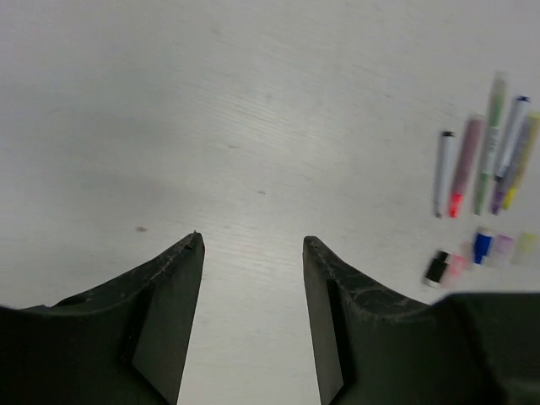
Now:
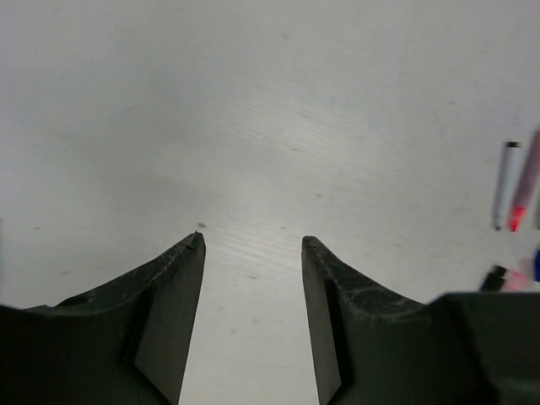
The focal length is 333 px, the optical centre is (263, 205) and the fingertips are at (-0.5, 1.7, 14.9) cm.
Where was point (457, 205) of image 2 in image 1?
[399, 195]
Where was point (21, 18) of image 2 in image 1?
out of view
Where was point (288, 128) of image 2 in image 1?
[224, 126]
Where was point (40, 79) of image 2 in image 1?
out of view
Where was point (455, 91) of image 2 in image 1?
[389, 83]
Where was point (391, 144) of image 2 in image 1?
[329, 138]
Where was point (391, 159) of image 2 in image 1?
[331, 153]
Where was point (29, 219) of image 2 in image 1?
out of view
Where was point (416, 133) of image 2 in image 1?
[354, 126]
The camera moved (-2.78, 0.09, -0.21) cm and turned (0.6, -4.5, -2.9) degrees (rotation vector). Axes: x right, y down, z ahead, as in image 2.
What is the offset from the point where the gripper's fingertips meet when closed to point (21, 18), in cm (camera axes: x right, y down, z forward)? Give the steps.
In image 1: out of view, so can't triangulate
Depth ≈ 23.2 cm
Right of the camera ≈ -17.1 cm
Down from the camera ≈ -13.3 cm
Offset = (right, down, depth) − fingertips = (-17.1, -13.3, 23.2) − (-0.5, 1.7, 14.9) = (-16.6, -15.0, 8.3) cm
Between the fingers? no
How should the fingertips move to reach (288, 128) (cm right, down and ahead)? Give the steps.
In image 1: (224, 126)
Lens distortion: small
Without the rotation = (224, 126) rotated by (-0.6, 4.5, 2.9) degrees = (254, 129)
Parallax in x = 254 − 288 = -34 px
Pixels from centre = 254 − 263 = -9 px
Depth = (focal length × move right − pixels from centre × move ahead) ÷ parallax = (333 × (-2.78) − (-9) × (-0.21)) ÷ (-34) = (-925.74 − 1.89) ÷ (-34) = -927.63 ÷ (-34) = 27.3 cm
Right of the camera = (x − centre x) × depth ÷ focal length = (288 − 263) × 27.3 ÷ 333 = 2.0 cm
Down from the camera = (y − centre y) × depth ÷ focal length = (128 − 205) × 27.3 ÷ 333 = -6.3 cm
Offset = (right, down, depth) − fingertips = (2.0, -6.3, 27.3) − (-0.5, 1.7, 14.9) = (2.5, -8.0, 12.4) cm
Between the fingers? no
